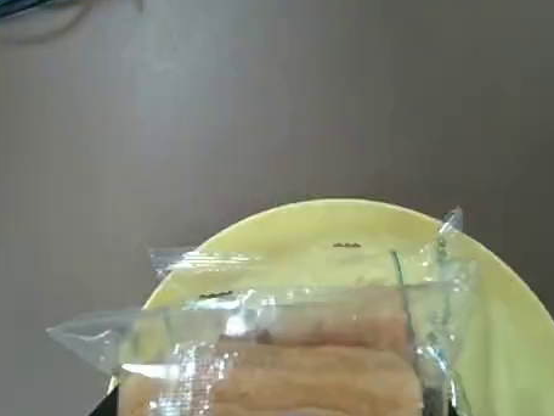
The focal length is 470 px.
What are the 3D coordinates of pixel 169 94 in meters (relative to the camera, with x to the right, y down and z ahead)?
(-0.054, -0.057, 0.248)

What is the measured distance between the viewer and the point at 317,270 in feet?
0.65

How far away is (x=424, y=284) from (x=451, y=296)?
13 mm

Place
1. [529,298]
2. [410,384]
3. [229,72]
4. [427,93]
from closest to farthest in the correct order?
[410,384]
[529,298]
[427,93]
[229,72]

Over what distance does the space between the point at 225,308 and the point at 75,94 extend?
17.5 centimetres

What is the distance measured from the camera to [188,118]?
0.24 meters

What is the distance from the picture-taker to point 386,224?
19.3cm

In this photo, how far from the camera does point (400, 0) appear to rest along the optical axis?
238mm

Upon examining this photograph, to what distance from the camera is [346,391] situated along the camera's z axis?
0.11 m

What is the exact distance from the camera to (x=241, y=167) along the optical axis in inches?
9.03

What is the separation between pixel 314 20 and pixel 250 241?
12.0 centimetres

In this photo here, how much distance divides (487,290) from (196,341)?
0.12m

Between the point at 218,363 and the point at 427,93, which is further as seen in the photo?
the point at 427,93

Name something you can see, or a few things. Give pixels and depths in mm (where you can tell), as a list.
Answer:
- round yellow plate [526, 355]: 172 mm
- clear-wrapped bread pack [282, 409]

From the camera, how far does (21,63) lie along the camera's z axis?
0.27 m

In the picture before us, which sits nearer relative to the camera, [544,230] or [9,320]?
[544,230]

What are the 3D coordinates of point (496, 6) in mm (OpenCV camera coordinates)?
(106, -98, 227)

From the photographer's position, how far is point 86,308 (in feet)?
0.74
